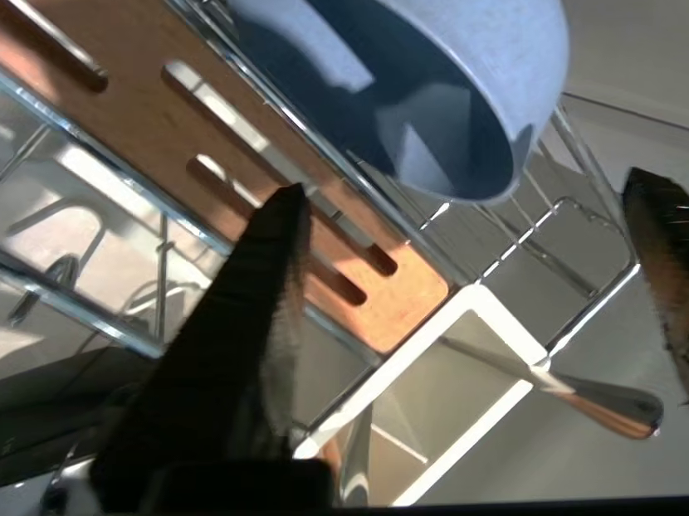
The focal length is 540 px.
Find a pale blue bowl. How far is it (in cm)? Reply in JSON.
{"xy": [466, 9], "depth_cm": 12.3}
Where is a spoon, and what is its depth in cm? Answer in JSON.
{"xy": [608, 403], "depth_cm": 22.4}
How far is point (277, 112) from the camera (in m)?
0.176
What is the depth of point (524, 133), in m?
0.147
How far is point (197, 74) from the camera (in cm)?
16.1
